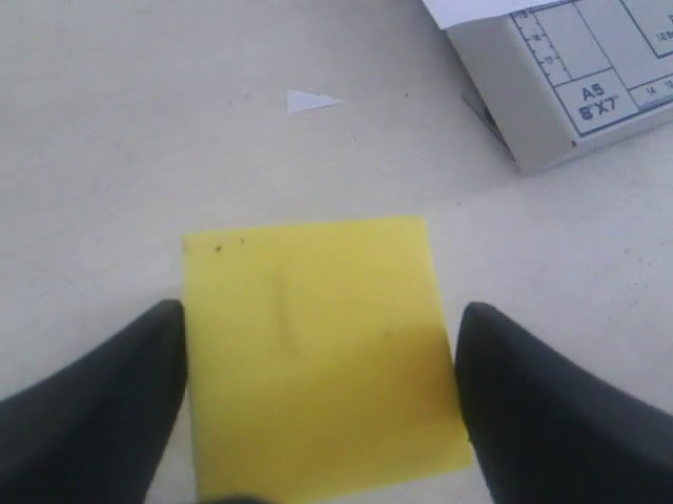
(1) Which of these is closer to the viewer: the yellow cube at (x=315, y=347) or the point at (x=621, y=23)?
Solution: the yellow cube at (x=315, y=347)
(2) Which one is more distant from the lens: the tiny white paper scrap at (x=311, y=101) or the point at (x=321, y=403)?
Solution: the tiny white paper scrap at (x=311, y=101)
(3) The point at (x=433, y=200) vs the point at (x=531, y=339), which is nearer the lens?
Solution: the point at (x=531, y=339)
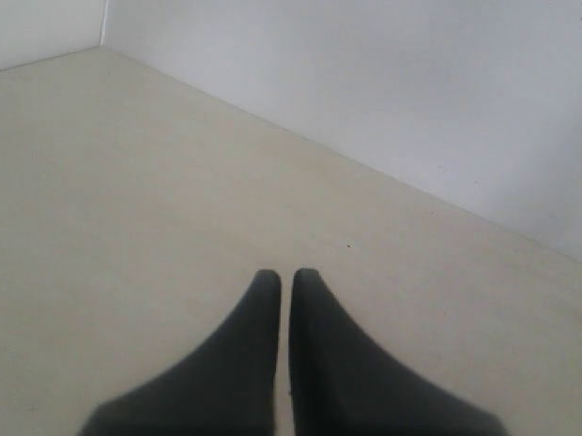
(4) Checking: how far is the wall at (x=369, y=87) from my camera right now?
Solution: 585 mm
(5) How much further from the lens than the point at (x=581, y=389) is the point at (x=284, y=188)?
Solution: 115 mm
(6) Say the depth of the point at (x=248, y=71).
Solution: 618 mm
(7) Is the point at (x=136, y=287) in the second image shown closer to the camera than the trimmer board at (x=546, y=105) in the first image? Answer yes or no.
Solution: no
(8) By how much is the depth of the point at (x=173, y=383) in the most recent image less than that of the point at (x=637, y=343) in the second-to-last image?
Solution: 121 mm
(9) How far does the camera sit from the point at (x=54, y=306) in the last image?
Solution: 304 mm
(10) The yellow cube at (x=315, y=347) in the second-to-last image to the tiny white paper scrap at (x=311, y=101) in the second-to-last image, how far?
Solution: 111 mm
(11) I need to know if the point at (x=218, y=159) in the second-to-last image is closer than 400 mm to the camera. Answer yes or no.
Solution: yes
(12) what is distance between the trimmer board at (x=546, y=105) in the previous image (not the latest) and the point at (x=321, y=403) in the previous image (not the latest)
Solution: 125 mm
